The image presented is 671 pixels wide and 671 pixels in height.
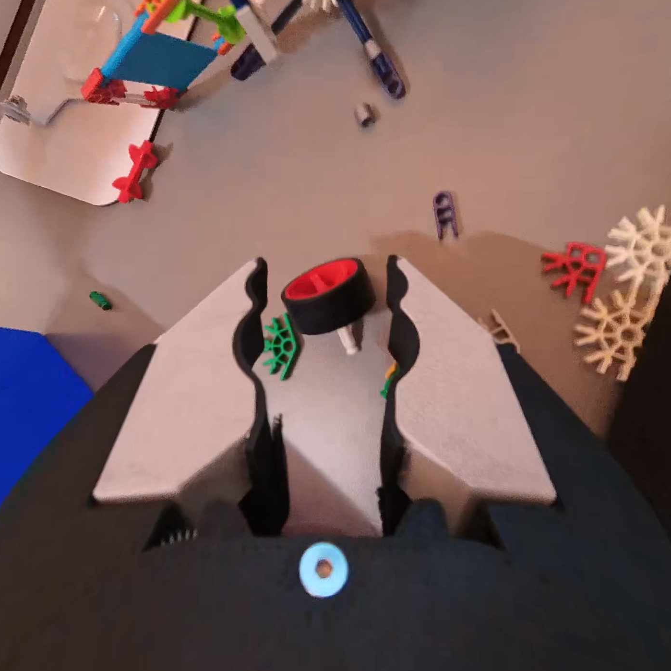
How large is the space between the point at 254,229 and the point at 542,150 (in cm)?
15.9

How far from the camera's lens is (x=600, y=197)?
0.173 m

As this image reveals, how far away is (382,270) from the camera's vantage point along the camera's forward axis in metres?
0.203

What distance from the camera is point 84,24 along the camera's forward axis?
0.270 meters

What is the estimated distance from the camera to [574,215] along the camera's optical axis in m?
0.176

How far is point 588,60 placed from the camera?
176mm

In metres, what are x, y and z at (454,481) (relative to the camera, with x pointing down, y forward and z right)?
(0.023, 0.066, 0.019)

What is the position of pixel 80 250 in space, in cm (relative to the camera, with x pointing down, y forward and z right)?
(-6.4, 27.4, -18.8)

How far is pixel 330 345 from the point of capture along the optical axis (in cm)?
21.1

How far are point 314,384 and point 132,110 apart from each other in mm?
237

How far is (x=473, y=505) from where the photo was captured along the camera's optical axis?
2.56 inches

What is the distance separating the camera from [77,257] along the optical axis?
0.274 m

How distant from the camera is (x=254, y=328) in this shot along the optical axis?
105 millimetres

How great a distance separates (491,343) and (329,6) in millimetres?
216

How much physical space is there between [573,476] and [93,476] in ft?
0.260

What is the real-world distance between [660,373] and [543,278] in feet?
0.186

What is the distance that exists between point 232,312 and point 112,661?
0.233 feet

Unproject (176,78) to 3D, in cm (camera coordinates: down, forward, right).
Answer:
(-16.1, 22.5, -10.0)
